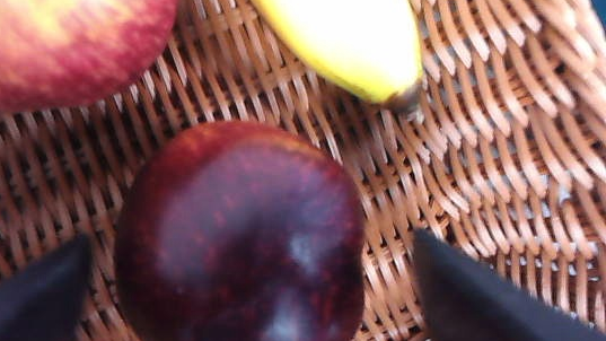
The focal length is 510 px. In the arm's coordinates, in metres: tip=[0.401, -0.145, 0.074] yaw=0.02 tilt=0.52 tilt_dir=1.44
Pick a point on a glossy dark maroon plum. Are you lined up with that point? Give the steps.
Glossy dark maroon plum: pixel (238, 247)
Spot straight below the gripper: (257, 244)
Gap right in the picture ≈ -0.006 m
Gap up in the picture ≈ 0.001 m
Picture right, in the arm's axes = (cos(yaw), sin(yaw)) = (cos(0.02), sin(0.02)) = (1.000, 0.020)
Picture up, in the arm's axes = (-sin(yaw), cos(yaw)) = (-0.020, 1.000)
Move = gap right × picture right + gap up × picture up = -0.006 × (1.000, 0.020) + 0.001 × (-0.020, 1.000) = (-0.006, 0.001) m
Target = tip + move = (0.401, -0.145) + (-0.006, 0.001) = (0.395, -0.144) m
Length of the move = √((-0.006)² + 0.001²) = 0.006 m
Lined up (within 0.02 m)? 0.006 < 0.02, so yes
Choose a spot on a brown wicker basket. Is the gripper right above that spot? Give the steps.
Brown wicker basket: pixel (501, 168)
Spot straight below the gripper: (257, 244)
Gap right in the picture ≈ 0.071 m
Gap up in the picture ≈ 0.019 m
Picture right, in the arm's axes = (cos(yaw), sin(yaw)) = (cos(0.02), sin(0.02)) = (1.000, 0.020)
Picture up, in the arm's axes = (-sin(yaw), cos(yaw)) = (-0.020, 1.000)
Move = gap right × picture right + gap up × picture up = 0.071 × (1.000, 0.020) + 0.019 × (-0.020, 1.000) = (0.071, 0.020) m
Target = tip + move = (0.401, -0.145) + (0.071, 0.020) = (0.472, -0.125) m
Length of the move = √(0.071² + 0.020²) = 0.074 m
Lined up (within 0.02 m)? 0.074 ≥ 0.02, so no
